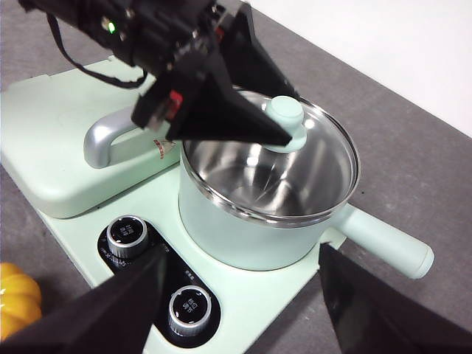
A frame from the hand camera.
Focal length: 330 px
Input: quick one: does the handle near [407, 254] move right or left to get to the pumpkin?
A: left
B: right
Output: A
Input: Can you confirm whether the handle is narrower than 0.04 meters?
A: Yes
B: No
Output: A
